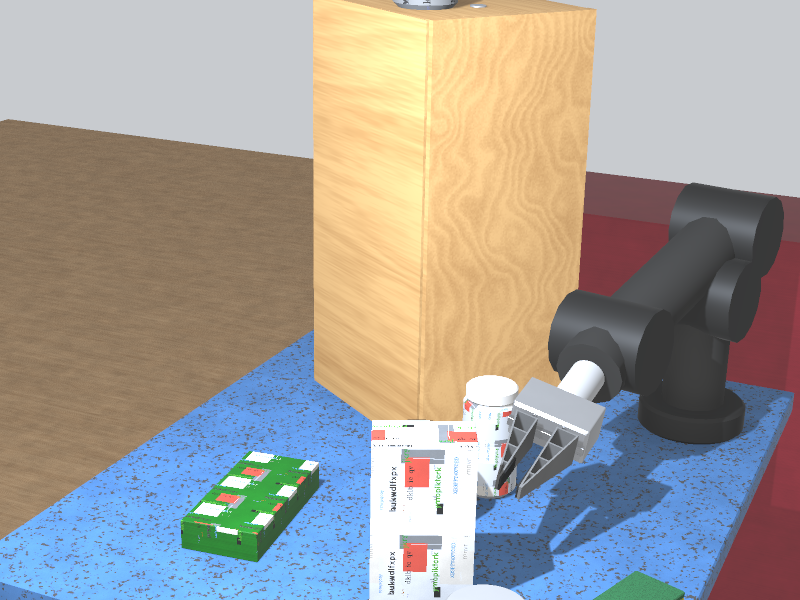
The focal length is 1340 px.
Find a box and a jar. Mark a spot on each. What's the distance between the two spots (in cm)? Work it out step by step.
Box: pixel (250, 506), depth ≈ 144.6 cm
Jar: pixel (491, 428), depth ≈ 150.8 cm
Offset in the image plane ≈ 27.5 cm
Depth offset = 150.8 - 144.6 = 6.2 cm
Distance = √(offset in the image plane² + depth offset²) = √(27.5² + 6.2²) = 28.2 cm
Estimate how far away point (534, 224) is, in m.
1.64
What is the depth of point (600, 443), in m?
1.69
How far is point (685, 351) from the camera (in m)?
1.68
